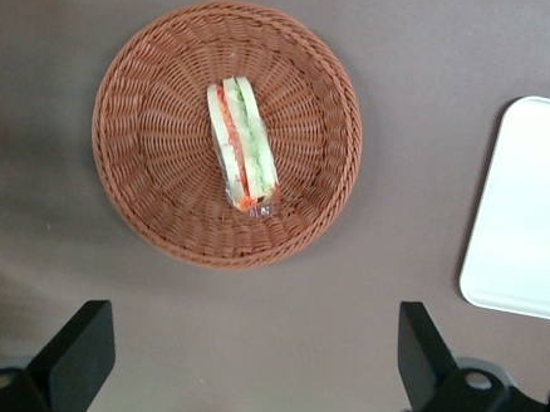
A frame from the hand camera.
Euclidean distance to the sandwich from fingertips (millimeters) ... 337
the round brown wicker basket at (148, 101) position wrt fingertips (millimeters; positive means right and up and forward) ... [-156, 44, 416]
